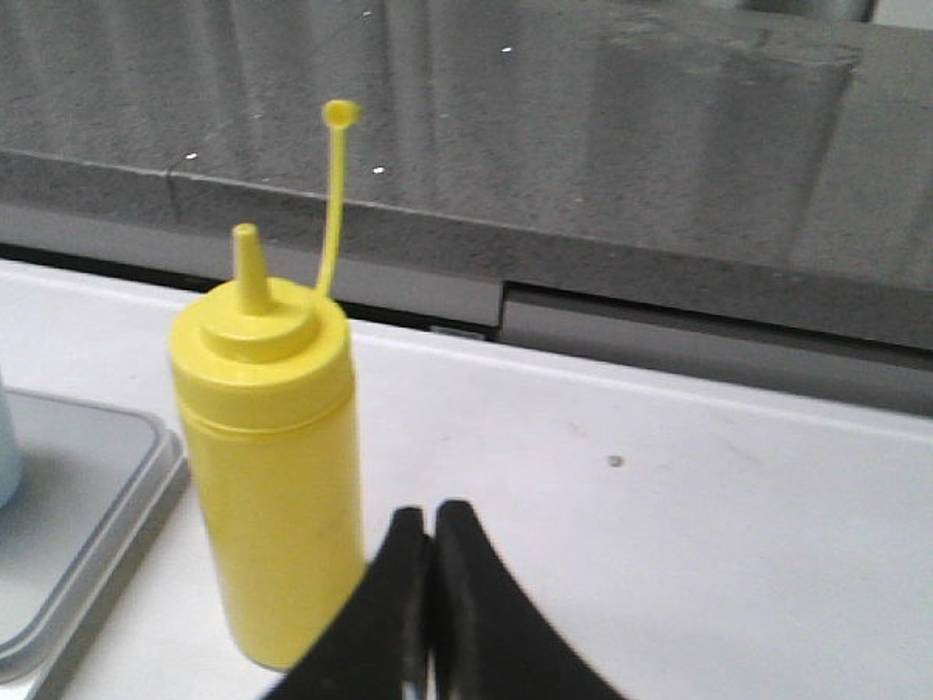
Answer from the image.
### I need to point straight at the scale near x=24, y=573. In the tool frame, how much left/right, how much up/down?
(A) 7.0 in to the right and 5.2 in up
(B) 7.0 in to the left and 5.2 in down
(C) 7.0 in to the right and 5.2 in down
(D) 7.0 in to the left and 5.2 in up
(B) 7.0 in to the left and 5.2 in down

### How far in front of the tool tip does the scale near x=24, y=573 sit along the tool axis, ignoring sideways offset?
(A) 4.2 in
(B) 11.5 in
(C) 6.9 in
(C) 6.9 in

